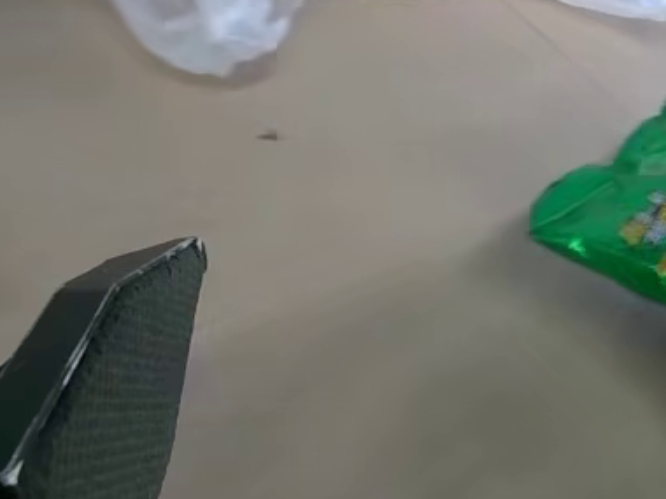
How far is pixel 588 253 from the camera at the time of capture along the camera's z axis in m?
0.22

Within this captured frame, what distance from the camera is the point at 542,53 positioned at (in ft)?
1.24

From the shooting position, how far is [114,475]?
0.07 m

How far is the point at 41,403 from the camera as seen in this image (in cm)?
6.3

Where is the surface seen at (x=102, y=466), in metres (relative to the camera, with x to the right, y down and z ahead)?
(-0.022, 0.021, 0.071)

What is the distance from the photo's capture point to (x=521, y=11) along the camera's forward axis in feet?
1.32

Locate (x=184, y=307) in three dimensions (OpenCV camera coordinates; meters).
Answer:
(-0.020, 0.008, 0.097)

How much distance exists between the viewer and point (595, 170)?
253 mm

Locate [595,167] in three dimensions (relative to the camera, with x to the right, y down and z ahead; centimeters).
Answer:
(10.0, -3.1, 25.6)

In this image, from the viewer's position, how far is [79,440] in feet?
0.22

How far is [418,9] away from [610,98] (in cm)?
11.8

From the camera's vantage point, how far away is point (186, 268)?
9.8cm

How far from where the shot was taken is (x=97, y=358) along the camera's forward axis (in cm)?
7.0
